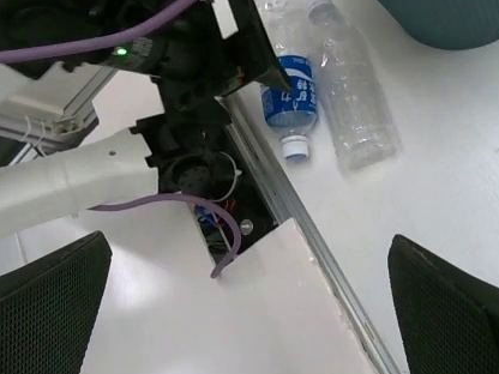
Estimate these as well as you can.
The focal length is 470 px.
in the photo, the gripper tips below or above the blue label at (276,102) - Below.
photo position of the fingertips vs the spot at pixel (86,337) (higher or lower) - Higher.
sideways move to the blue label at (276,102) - Right 1.4cm.
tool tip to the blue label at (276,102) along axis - 32.8cm.
